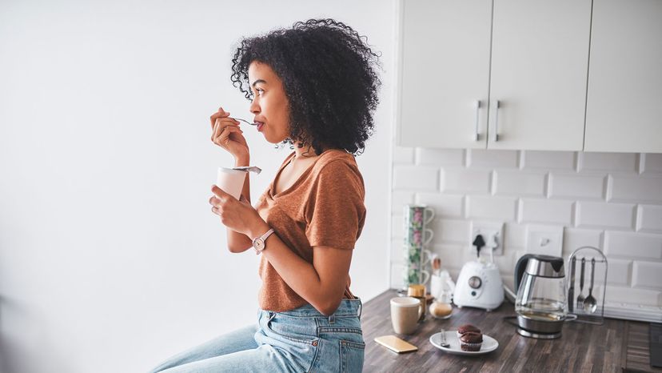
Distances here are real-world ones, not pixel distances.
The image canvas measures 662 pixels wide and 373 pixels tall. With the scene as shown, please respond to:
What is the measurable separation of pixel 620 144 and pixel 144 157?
225 centimetres

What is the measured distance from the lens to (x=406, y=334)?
1936 millimetres

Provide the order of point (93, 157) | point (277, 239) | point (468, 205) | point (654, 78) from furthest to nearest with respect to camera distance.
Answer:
point (93, 157), point (468, 205), point (654, 78), point (277, 239)

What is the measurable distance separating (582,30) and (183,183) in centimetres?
197

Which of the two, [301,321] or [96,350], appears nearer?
[301,321]

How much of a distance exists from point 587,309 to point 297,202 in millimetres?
1370

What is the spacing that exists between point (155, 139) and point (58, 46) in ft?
2.62

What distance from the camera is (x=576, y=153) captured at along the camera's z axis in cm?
220

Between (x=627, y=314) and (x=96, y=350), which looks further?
(x=96, y=350)

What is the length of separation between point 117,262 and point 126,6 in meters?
1.37

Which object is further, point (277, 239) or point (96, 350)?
point (96, 350)

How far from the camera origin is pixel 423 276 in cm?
246

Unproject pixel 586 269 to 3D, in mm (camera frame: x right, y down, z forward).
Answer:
(957, 310, 2205)

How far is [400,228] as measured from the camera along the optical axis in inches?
98.0

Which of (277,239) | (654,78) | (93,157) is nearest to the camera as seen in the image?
(277,239)

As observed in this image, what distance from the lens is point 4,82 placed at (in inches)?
133

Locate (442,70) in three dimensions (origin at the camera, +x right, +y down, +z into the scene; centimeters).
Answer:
(39, -41, 208)

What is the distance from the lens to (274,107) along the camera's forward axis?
1389 millimetres

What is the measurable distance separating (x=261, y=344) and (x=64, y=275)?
2.44m

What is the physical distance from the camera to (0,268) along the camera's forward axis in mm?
3580

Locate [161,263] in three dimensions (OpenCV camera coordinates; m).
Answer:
(-0.89, 0.41, 3.10)

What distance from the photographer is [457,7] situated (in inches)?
79.9

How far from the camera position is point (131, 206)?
10.4ft
